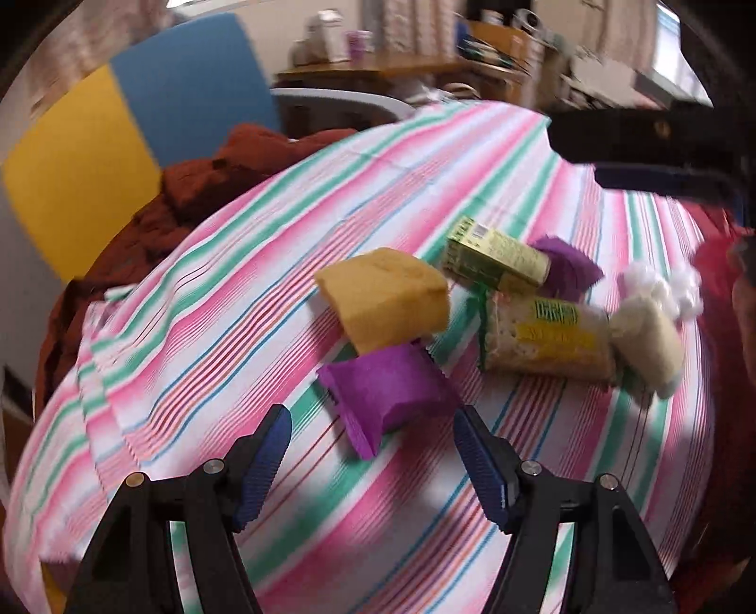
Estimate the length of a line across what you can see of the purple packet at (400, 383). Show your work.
True size ≈ 5.6 cm
Edge pixels: (339, 416), (436, 365)
Size in the image = √((436 - 339)² + (416 - 365)²) = 110 px
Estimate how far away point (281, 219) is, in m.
0.241
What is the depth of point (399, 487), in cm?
13.4
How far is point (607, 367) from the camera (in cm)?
14.0
